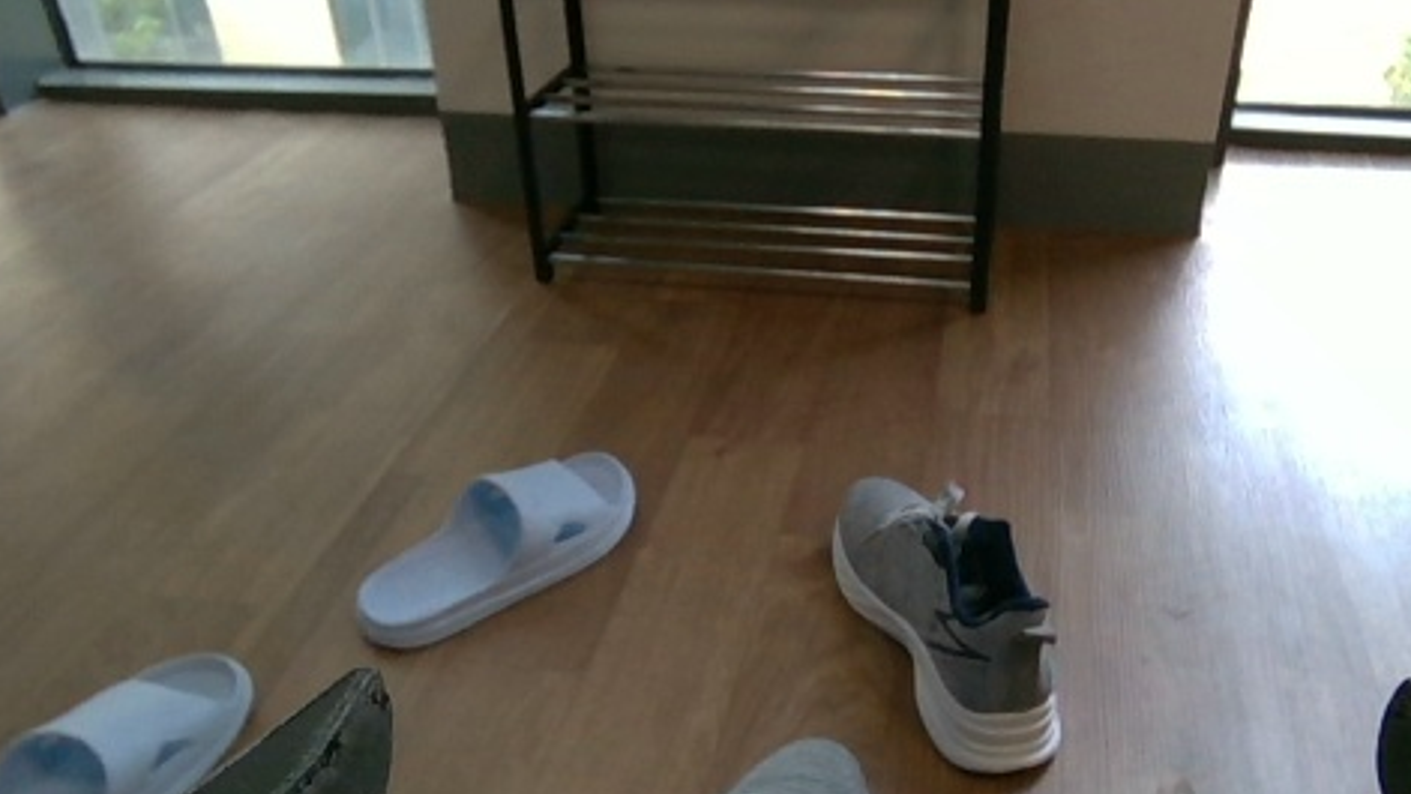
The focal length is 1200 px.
(1) From the image, estimate how long the slipper near [531, 525] really is. Use a full sentence.
Solution: The physical length of the slipper near [531, 525] comes to roughly 0.225 m.
(2) Tell me the distance between the camera and the slipper near [531, 525]. Use a full sentence.
Solution: The range from the camera to the slipper near [531, 525] is 0.869 m.
(3) What depth does the camera see the rack at? Use a full sentence.
Solution: The depth of the rack is 1.471 m.
(4) Please give distance of the slipper near [531, 525] from the rack near [885, 247]. Use a full sentence.
Solution: The direct distance between the slipper near [531, 525] and the rack near [885, 247] works out to 0.739 m.
